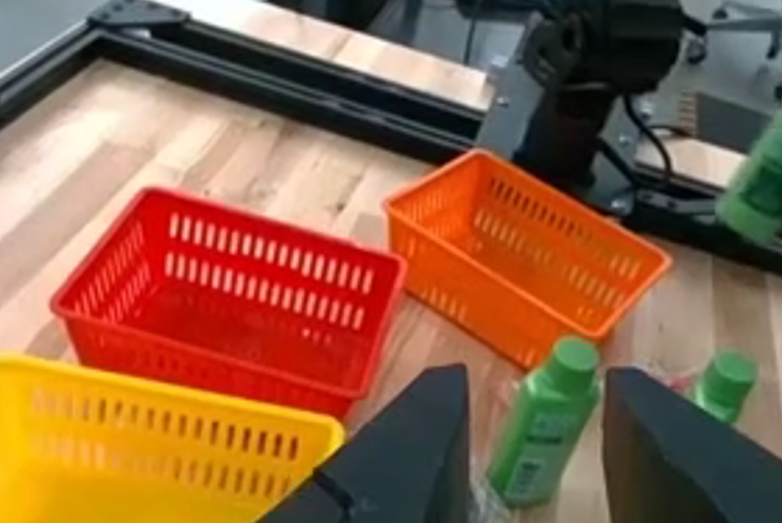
teleop here, will the green bottle located at (x=554, y=398) fit between the pads at 2 cm open? Answer in JSON.
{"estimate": false}
How far is the yellow basket located at (x=96, y=476) from me, looking through this camera? [cm] No need to be exact. Answer in JSON.
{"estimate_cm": 40}
